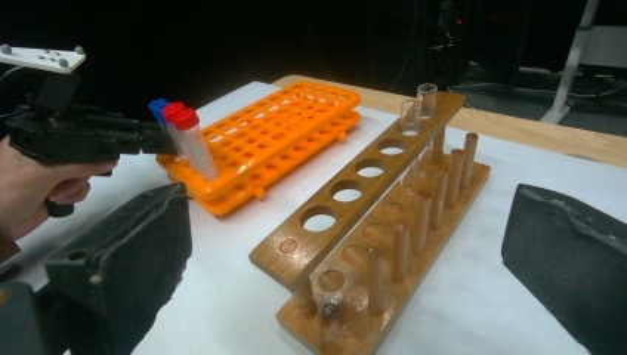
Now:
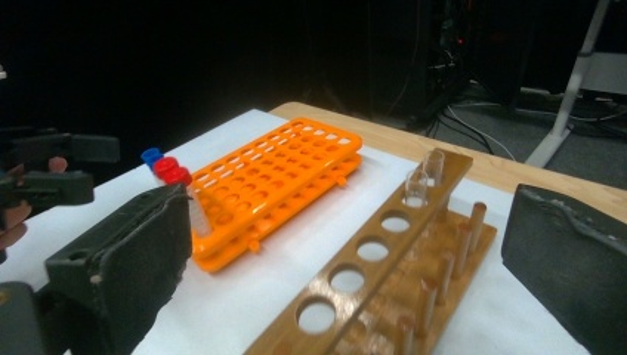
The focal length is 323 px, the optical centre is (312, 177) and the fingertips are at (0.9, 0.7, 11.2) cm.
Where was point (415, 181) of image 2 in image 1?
[409, 114]
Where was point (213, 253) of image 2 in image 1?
[219, 197]
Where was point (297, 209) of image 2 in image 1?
[299, 160]
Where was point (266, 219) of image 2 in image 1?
[270, 169]
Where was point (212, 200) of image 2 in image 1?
[218, 152]
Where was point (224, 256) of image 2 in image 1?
[230, 201]
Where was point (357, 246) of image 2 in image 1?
[355, 168]
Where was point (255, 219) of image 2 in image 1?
[258, 167]
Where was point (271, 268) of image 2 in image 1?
[276, 213]
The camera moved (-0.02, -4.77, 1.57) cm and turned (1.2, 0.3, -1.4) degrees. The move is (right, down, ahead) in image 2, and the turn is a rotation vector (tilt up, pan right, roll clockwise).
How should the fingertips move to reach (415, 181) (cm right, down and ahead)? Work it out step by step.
In image 1: (409, 114)
Lens distortion: small
Without the rotation = (409, 114) rotated by (-1.2, -0.3, 1.4) degrees = (408, 123)
Parallax in y = 123 - 181 = -58 px
Pixels from centre = 123 - 177 = -54 px
Depth = (focal length · move down - pixels from centre · move ahead) / parallax = (323 · (-4.77) - (-54) · 1.57) / (-58) = (-1540.71 - (-84.78)) / (-58) = -1455.93 / (-58) = 25.1 cm
Right of the camera = (x - centre x) · depth / focal length = (415 - 312) · 25.1 / 323 = 8.0 cm
Down from the camera = (y - centre y) · depth / focal length = (181 - 177) · 25.1 / 323 = 0.3 cm
Offset = (right, down, depth) - fingertips = (8.0, 0.3, 25.1) - (0.9, 0.7, 11.2) = (7.1, -0.4, 13.9) cm
Between the fingers? no
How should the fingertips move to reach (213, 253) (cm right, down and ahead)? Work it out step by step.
In image 1: (219, 197)
Lens distortion: small
Without the rotation = (219, 197) rotated by (-1.2, -0.3, 1.4) degrees = (216, 202)
Parallax in y = 202 - 253 = -51 px
Pixels from centre = 202 - 177 = 25 px
Depth = (focal length · move down - pixels from centre · move ahead) / parallax = (323 · (-4.77) - 25 · 1.57) / (-51) = (-1540.71 - 39.25) / (-51) = -1579.96 / (-51) = 31.0 cm
Right of the camera = (x - centre x) · depth / focal length = (213 - 312) · 31.0 / 323 = -9.5 cm
Down from the camera = (y - centre y) · depth / focal length = (253 - 177) · 31.0 / 323 = 7.3 cm
Offset = (right, down, depth) - fingertips = (-9.5, 7.3, 31.0) - (0.9, 0.7, 11.2) = (-10.4, 6.6, 19.8) cm
Between the fingers? no
